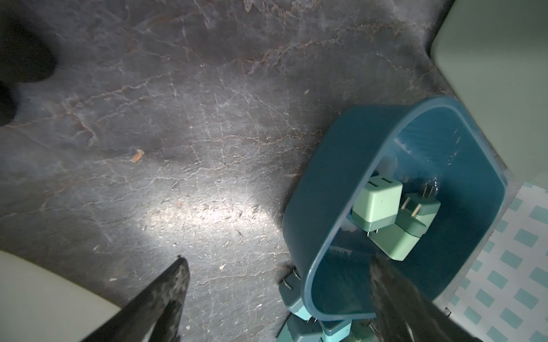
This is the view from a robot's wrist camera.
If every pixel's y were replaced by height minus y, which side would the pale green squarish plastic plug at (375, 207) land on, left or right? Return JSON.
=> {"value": "right"}
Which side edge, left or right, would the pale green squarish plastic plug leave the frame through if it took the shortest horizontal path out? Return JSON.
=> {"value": "right"}
